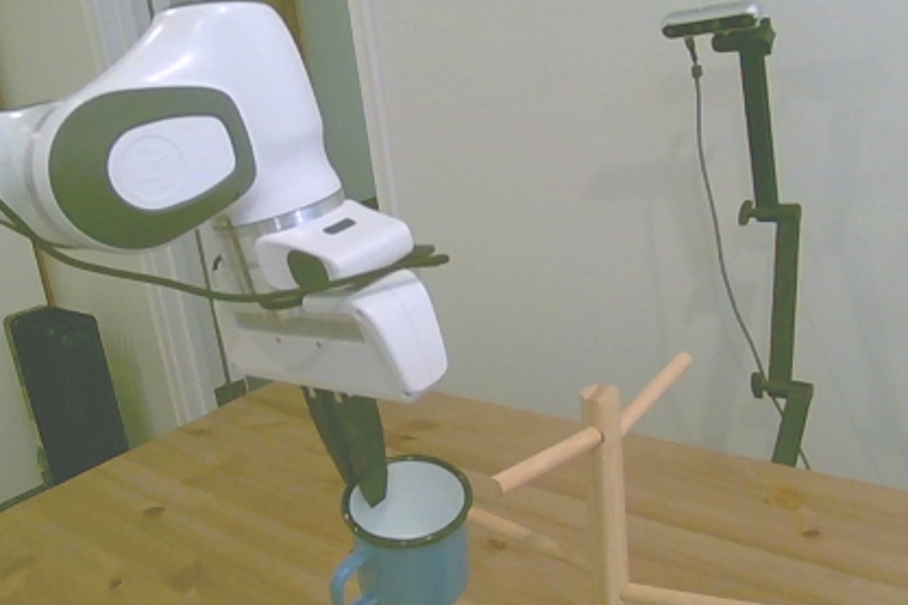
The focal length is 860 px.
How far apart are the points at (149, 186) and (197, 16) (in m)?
0.107
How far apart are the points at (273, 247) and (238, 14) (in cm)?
13.5
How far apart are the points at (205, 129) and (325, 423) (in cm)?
22.9
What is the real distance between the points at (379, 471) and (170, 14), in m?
0.325
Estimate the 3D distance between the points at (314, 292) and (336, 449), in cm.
13.8
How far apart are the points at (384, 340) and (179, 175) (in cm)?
14.5
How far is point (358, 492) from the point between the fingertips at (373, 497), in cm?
1.3
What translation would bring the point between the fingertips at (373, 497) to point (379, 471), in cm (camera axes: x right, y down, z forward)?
0.5, -2.1, -1.2
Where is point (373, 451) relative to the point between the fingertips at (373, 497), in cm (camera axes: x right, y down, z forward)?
0.2, -3.7, -2.0
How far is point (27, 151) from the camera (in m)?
0.469
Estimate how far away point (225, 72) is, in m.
0.486
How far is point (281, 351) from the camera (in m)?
0.584
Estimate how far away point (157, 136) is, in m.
0.449
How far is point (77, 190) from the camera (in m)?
0.438
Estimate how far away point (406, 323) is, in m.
0.500
